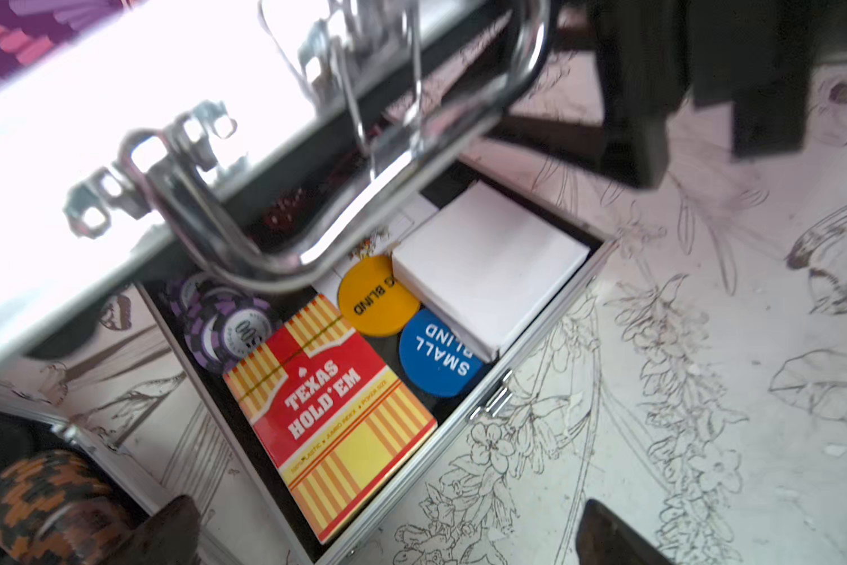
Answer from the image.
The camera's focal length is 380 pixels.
Prompt: How far should I advance the hand so its fingertips are level with the red card box @ (334, 411)?
a: 0.071 m b: 0.049 m
Response: a

Prompt: In image terms, is the red card box @ (334, 411) left of the end effector?
a: No b: Yes
Response: b

